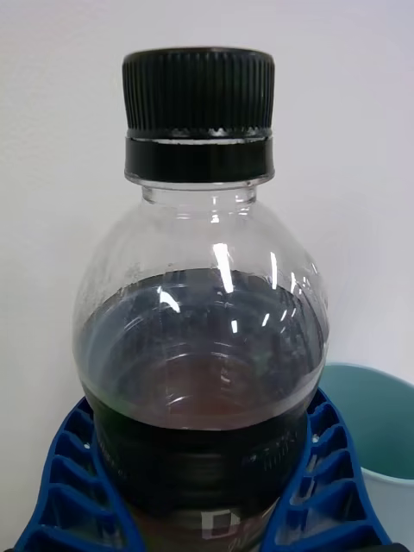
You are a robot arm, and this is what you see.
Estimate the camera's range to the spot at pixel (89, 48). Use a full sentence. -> Relative to the camera, the spot at pixel (89, 48) sits at a depth of 246 mm.
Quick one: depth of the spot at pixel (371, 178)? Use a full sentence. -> Along the camera's viewing axis, the spot at pixel (371, 178) is 343 mm out.
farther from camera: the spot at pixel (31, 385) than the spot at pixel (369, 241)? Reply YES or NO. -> NO.
